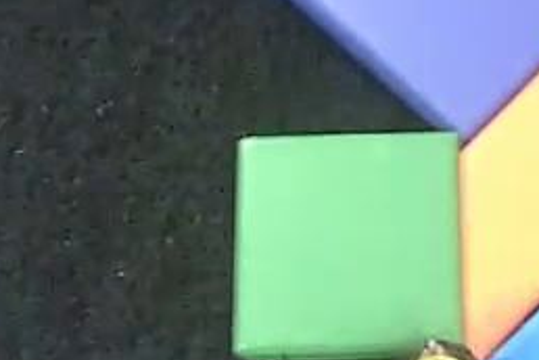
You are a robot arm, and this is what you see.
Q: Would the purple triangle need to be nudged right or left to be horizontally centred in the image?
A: Left.
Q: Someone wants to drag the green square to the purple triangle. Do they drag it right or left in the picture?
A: Right.
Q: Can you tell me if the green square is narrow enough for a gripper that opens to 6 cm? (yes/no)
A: Yes.
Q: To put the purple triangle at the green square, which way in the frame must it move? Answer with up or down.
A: Down.
